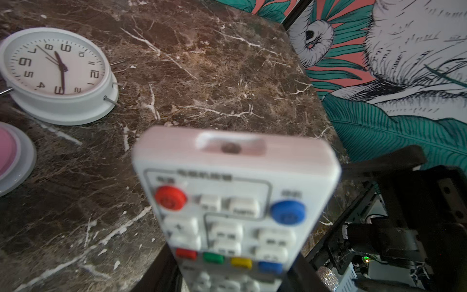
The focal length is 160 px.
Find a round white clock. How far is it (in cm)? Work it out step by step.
Position in the image: (56, 71)
Endpoints: (59, 29), (59, 124)
Apparent size = 124 − 29 = 95 px
Physical size ≈ 11.7 cm
Distance = focal length × physical size / apparent size = 160 × 11.7 / 95 = 19.7 cm
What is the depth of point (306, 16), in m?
0.71
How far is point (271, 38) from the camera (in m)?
0.63
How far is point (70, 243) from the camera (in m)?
0.19
